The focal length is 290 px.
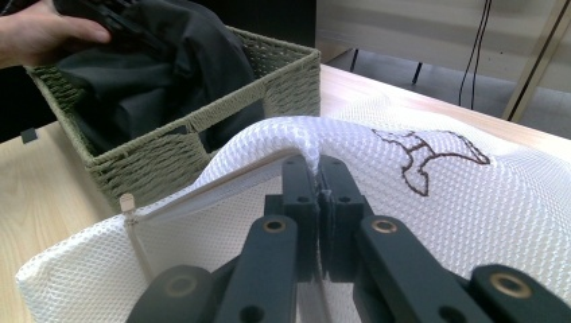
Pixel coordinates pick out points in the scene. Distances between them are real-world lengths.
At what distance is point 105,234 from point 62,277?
2.7 centimetres

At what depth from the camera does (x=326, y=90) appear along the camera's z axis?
0.489 m

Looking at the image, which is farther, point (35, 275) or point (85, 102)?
point (85, 102)

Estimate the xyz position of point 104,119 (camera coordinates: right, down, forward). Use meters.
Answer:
(-0.207, -0.048, 0.333)

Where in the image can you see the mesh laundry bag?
(470, 202)

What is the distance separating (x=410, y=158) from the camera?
0.559 ft

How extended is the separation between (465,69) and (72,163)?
144.5 centimetres

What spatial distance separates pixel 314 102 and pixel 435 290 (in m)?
0.322

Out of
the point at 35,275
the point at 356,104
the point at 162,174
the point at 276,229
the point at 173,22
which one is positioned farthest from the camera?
the point at 356,104

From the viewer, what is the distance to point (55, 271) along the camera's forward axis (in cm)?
14.3

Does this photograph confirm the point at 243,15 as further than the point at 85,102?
Yes

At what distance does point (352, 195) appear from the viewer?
81 mm

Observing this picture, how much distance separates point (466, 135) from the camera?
36.0 centimetres

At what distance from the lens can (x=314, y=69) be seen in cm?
33.7

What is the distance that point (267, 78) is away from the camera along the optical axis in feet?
0.965

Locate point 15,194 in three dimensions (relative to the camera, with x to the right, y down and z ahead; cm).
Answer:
(-35.5, 4.4, 38.3)

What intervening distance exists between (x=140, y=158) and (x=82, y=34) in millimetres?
196

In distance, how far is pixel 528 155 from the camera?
0.315 m
